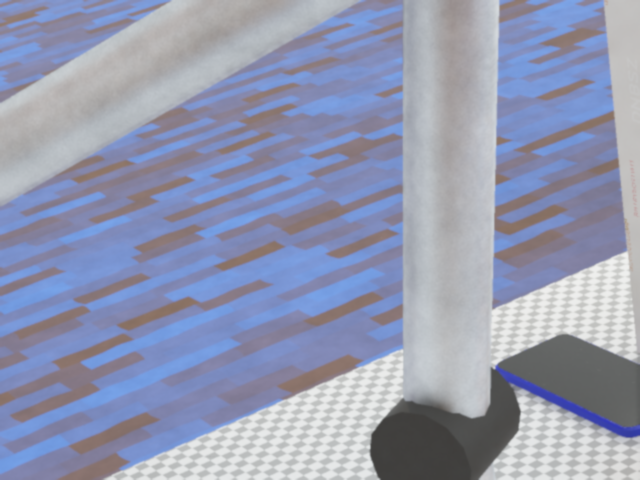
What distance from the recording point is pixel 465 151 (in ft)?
3.181

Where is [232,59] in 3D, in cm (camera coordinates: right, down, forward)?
(-4.6, -9.4, 97.0)

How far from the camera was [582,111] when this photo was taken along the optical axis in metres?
3.965

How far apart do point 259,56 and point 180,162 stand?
308.4 cm

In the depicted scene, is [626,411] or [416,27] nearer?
[416,27]

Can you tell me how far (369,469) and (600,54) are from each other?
124.61 inches

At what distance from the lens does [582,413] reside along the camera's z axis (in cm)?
127.6

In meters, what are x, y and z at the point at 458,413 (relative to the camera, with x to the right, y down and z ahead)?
(0.077, 0.097, 1.040)

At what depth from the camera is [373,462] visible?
1.063m

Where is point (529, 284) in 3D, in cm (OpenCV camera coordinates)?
(35.9, 7.6, 319.3)

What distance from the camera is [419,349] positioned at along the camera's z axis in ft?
3.373

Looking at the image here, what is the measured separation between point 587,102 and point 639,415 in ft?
9.229

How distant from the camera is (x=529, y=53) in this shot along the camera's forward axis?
4.396 meters

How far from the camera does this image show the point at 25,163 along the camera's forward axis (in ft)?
3.322

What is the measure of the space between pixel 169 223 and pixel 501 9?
55.83 inches

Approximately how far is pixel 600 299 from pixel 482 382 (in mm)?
430

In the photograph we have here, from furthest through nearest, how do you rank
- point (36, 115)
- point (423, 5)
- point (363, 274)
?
point (363, 274) > point (36, 115) > point (423, 5)

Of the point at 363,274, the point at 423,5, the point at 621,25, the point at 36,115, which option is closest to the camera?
the point at 423,5

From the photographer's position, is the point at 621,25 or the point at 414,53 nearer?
the point at 414,53

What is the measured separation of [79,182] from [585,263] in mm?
1270

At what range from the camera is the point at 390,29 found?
187.26 inches

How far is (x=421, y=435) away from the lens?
103.8 centimetres
